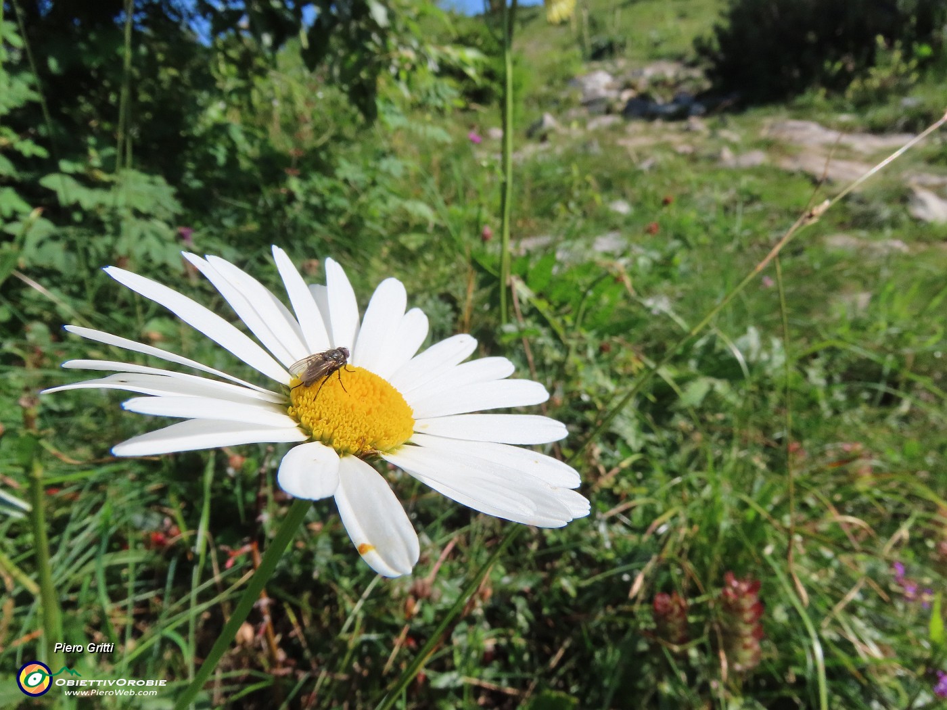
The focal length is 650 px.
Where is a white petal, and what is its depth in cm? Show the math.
Location: (168, 376)
Edges: (63, 364), (284, 399)
Span in the image = sqrt((284 - 63)**2 + (399 - 364)**2) = 224 px
True span ~ 2.1 cm
Distance = focal length * true span / span in the image = 650 * 2.1 / 224 = 6.1 cm
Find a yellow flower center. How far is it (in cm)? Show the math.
Location: (352, 412)
Edges: (290, 397), (413, 426)
Span in the image = sqrt((413 - 290)**2 + (426 - 397)**2) = 126 px
True span ~ 1.3 cm
Distance = focal length * true span / span in the image = 650 * 1.3 / 126 = 6.7 cm
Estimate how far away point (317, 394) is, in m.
0.067
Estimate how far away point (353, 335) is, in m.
0.088
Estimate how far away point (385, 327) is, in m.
0.089
